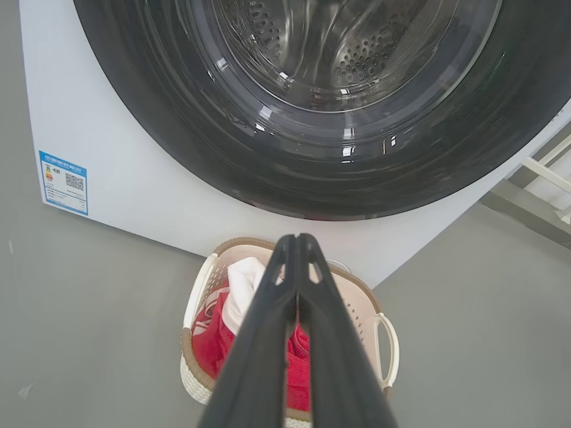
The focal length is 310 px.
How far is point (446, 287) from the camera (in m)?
0.87
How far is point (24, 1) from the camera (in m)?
0.32
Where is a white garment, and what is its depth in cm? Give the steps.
Pixel: (247, 270)
Opposite edges: (223, 321), (251, 257)
Apparent size = sqrt((251 - 223)^2 + (321 - 257)^2) = 70 px
Actual size ≈ 9.4 cm
Depth = focal length * actual size / apparent size = 310 * 9.4 / 70 = 41.6 cm
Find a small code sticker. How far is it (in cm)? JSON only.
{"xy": [63, 174], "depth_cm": 48.0}
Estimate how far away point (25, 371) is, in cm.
37.0
